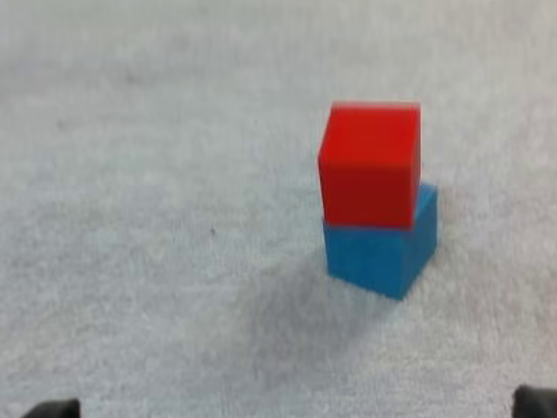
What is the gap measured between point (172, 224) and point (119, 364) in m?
0.091

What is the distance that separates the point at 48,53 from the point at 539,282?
0.352 meters

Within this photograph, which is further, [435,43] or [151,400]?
[435,43]

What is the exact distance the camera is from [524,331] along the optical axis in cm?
38.4

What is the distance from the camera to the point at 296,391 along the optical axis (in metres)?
0.370

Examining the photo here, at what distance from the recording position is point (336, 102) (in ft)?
1.703

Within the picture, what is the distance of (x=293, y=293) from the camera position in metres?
0.411

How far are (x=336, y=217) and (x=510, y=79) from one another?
189 millimetres

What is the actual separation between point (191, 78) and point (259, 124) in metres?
0.067

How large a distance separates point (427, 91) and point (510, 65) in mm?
53

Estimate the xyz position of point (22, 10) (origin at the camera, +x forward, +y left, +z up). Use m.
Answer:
(0.626, 0.181, 0.139)

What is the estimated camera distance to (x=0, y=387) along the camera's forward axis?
0.385 metres

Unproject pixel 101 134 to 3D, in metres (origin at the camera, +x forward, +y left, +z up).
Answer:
(0.515, 0.104, 0.044)

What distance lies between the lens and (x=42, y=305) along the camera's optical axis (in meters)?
0.419

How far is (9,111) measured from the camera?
1.769ft

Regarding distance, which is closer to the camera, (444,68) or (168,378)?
(168,378)

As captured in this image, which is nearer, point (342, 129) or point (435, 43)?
point (342, 129)

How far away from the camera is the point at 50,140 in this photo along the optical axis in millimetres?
515

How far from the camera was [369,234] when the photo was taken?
386 millimetres

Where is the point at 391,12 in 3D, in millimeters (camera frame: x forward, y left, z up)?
(584, -73, 127)

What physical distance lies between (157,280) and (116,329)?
1.34 inches
